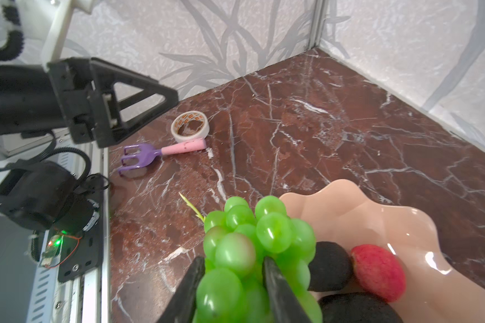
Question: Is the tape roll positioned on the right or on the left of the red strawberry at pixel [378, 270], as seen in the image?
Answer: left

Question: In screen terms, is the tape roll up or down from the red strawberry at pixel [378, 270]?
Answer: up

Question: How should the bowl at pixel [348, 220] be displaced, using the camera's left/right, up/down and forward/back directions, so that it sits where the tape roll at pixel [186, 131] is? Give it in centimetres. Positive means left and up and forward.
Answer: (29.9, 15.6, 20.0)

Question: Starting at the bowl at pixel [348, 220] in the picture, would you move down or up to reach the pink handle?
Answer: up

